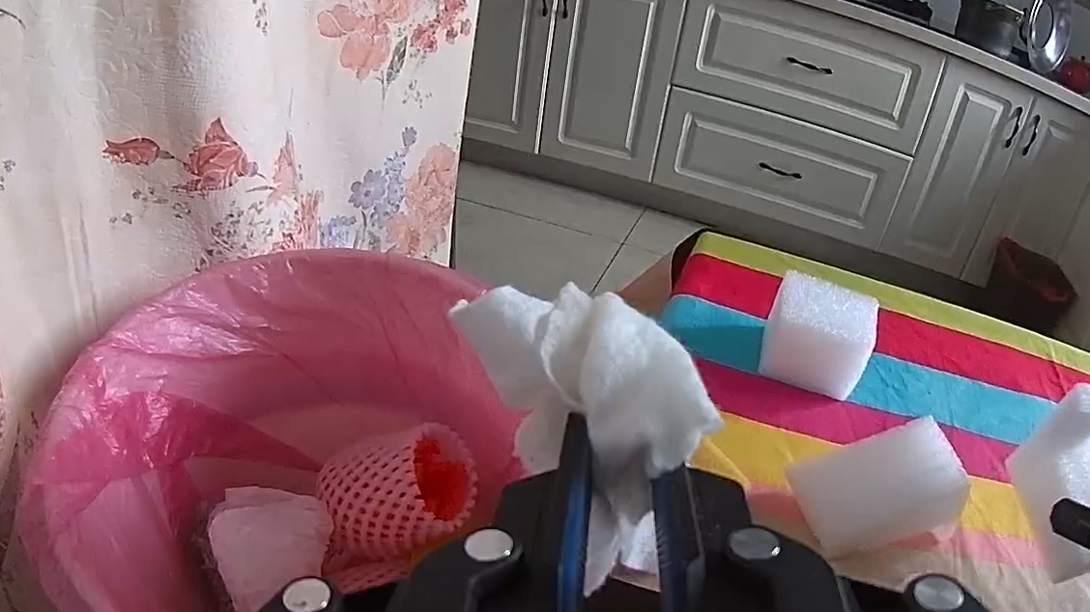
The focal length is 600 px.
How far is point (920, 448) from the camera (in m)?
0.273
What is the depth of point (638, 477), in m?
0.115
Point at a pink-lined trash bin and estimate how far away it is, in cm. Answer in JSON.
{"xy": [141, 383], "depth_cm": 23.0}
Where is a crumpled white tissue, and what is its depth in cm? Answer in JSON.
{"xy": [596, 365], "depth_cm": 11.7}
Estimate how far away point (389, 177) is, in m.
0.491
